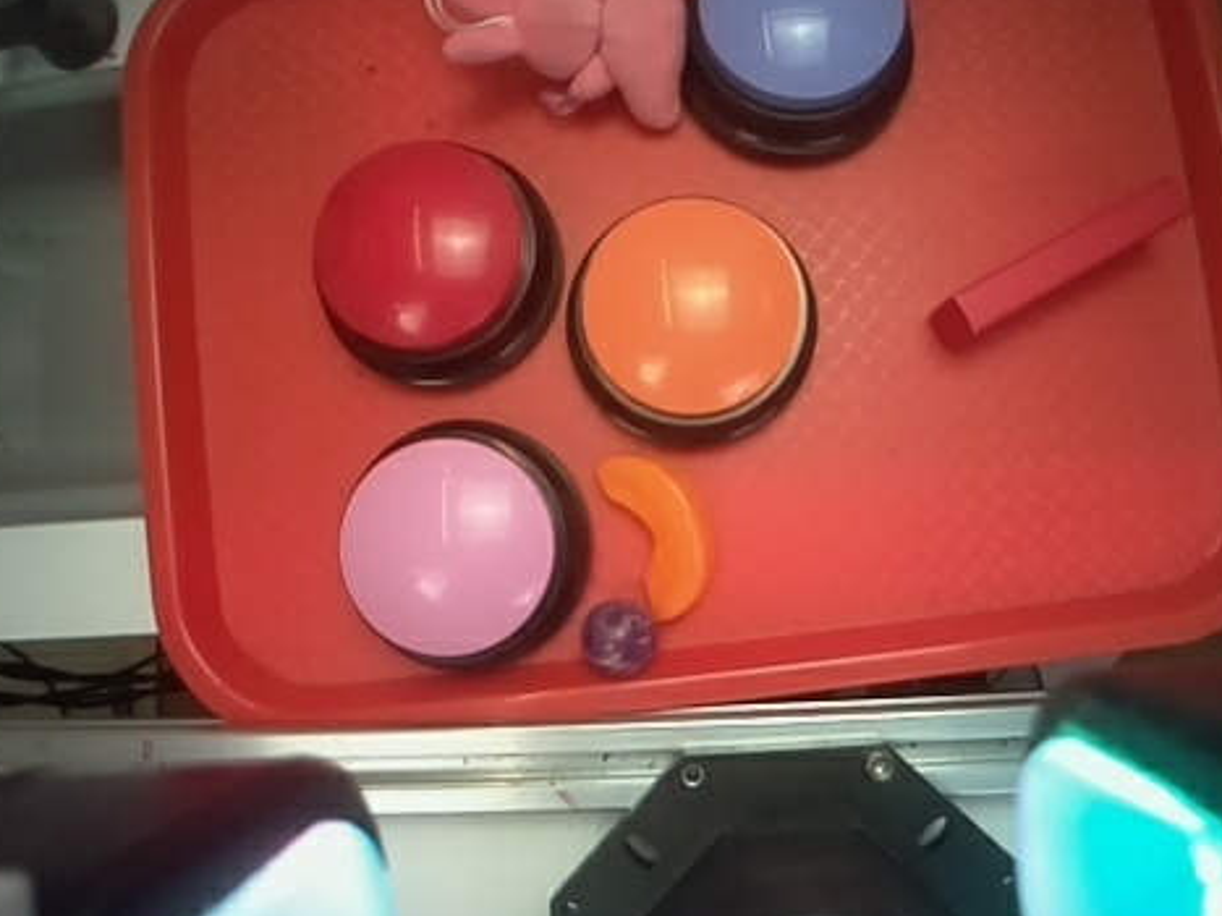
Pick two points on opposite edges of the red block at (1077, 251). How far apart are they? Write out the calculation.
True span ≈ 9.9 cm
Edges: (937, 333), (1182, 192)
Apparent span = sqrt((1182 - 937)^2 + (333 - 192)^2) = 283 px
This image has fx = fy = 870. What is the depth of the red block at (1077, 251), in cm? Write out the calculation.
Depth = focal length * true span / apparent span = 870 * 9.9 / 283 = 30.4 cm
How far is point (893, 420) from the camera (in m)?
0.31
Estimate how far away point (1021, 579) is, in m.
0.31
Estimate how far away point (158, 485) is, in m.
0.30
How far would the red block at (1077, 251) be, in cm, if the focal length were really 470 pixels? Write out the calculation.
Depth = focal length * true span / apparent span = 470 * 9.9 / 283 = 16.4 cm
